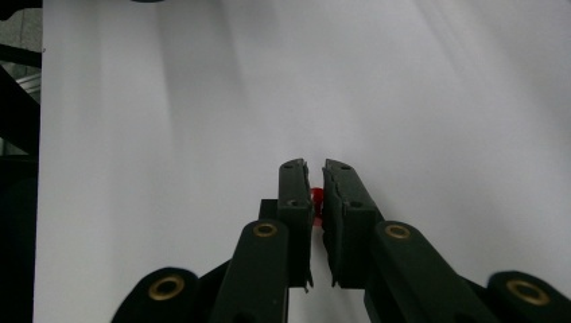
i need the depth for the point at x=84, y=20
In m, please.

0.193 meters

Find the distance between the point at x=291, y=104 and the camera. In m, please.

0.147 meters

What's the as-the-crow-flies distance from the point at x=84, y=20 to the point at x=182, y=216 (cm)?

15.8 centimeters

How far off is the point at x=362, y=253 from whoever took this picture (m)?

0.074 meters

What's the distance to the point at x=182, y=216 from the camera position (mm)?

135 millimeters

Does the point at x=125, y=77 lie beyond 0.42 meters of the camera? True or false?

false

